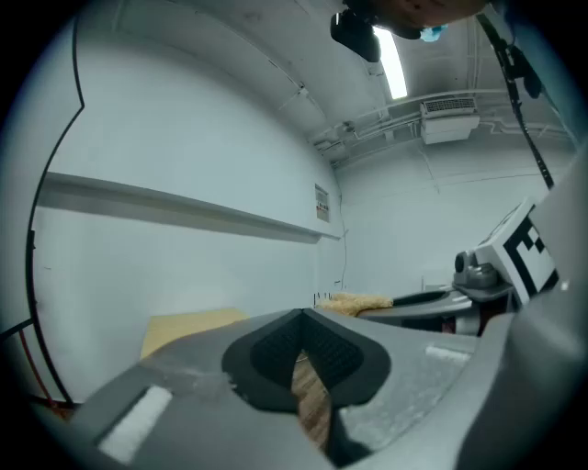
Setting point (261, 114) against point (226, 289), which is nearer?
point (226, 289)

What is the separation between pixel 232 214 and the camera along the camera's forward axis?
3.497 ft

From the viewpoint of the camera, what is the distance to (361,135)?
1800mm

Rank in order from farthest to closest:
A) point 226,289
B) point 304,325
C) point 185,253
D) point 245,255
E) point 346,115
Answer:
point 346,115 > point 245,255 > point 226,289 > point 185,253 > point 304,325

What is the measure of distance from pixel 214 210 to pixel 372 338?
1.143m

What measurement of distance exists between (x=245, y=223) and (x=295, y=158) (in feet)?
3.368

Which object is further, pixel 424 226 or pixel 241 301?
pixel 424 226

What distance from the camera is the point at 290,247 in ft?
5.098

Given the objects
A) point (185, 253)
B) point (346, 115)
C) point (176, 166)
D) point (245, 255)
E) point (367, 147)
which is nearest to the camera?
point (176, 166)

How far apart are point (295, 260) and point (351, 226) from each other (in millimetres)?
1190

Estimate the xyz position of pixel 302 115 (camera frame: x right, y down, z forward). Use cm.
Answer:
(7.8, -165.3, 152.9)

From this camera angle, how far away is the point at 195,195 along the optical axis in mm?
727

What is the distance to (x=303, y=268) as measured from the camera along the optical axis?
1.686 m

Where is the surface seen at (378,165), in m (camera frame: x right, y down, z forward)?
(1.338, -1.177, 1.961)

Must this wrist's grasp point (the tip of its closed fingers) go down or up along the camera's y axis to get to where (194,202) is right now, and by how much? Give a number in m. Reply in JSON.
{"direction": "up", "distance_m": 0.276}

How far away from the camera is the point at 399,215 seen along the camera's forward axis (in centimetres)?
174.2

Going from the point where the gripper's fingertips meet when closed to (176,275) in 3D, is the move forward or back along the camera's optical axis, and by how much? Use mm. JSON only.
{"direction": "forward", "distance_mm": 598}

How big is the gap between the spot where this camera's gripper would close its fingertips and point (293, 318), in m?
0.020

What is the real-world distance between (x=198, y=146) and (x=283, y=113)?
1.352 m

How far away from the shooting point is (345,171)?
233.1cm

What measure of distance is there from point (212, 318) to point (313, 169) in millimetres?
2000

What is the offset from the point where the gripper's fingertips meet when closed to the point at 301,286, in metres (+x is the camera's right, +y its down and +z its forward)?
(0.050, 0.555, 1.514)

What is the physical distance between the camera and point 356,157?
84.94 inches

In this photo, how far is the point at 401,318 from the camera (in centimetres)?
7.8

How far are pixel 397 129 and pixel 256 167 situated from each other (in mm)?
2334

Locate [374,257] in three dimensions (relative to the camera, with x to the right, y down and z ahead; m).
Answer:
(1.170, 0.315, 1.935)
